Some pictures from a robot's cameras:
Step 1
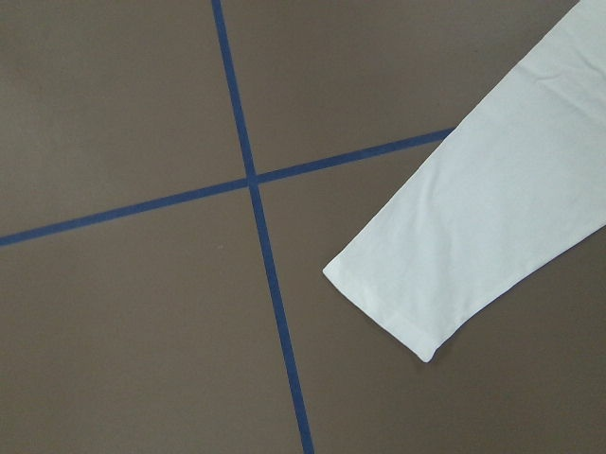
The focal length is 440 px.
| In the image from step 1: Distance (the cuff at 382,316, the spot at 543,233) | 18.0 centimeters |
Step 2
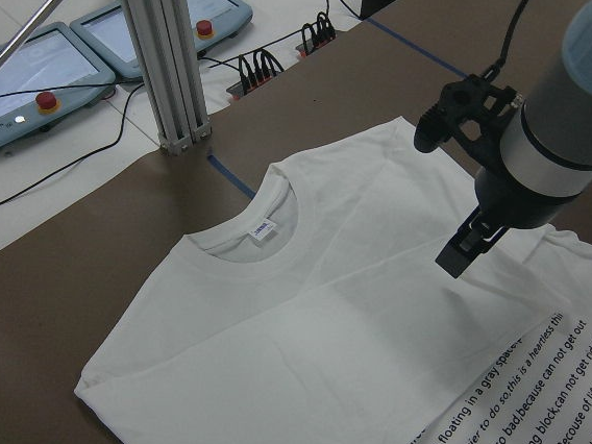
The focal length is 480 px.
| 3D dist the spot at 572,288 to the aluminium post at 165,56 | 53.1 centimeters |
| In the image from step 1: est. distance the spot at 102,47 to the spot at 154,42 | 6.0 centimeters |
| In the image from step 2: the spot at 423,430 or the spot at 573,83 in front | the spot at 573,83 |
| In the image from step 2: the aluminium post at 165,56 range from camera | 54.7 centimeters |
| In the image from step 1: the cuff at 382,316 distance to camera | 43.2 centimeters |
